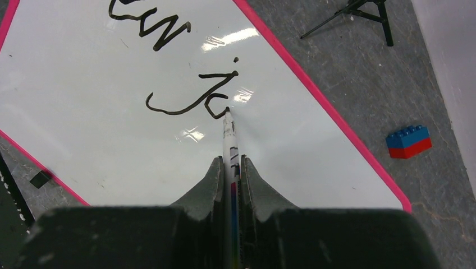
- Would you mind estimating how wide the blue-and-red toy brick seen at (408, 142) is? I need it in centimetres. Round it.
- Looks like 5 cm.
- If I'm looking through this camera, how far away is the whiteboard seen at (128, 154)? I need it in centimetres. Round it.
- Maybe 23 cm.
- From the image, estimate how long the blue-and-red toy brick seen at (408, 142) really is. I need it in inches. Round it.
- Probably 3 in.
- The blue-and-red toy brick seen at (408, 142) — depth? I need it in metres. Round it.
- Close to 0.42 m.
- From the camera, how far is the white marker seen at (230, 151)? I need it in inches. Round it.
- I'd say 6 in.
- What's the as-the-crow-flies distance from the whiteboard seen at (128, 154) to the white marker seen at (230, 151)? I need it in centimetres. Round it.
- About 13 cm apart.
